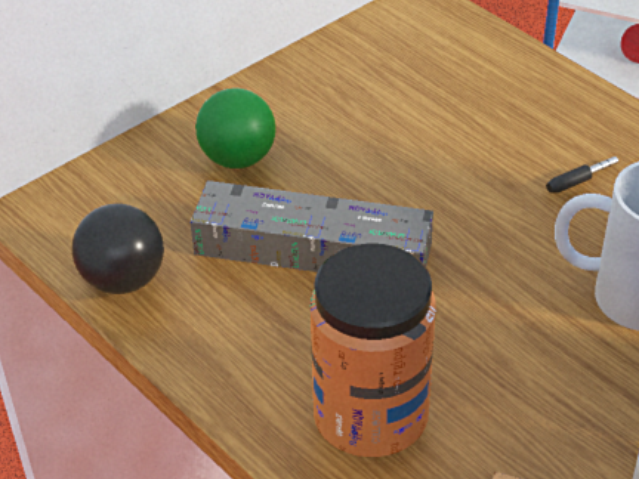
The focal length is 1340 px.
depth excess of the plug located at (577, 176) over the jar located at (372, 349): 26.4 centimeters
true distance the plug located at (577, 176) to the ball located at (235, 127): 27.6 centimeters
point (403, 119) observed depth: 115.0 centimeters
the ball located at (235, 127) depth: 106.1 centimeters
